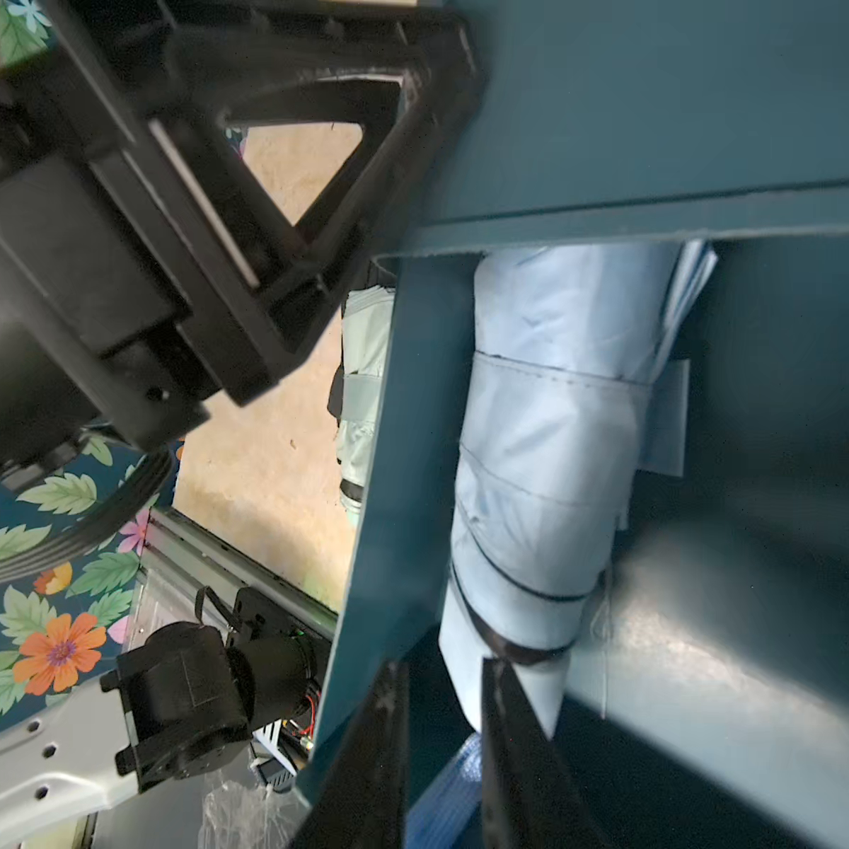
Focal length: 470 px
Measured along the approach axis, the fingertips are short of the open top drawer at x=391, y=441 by 2 inches.
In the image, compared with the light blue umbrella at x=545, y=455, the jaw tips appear lower.
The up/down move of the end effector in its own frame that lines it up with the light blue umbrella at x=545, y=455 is 1 inch up.
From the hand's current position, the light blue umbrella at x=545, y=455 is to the right.
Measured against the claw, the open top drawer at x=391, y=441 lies left.
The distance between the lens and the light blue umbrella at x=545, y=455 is 4 inches.
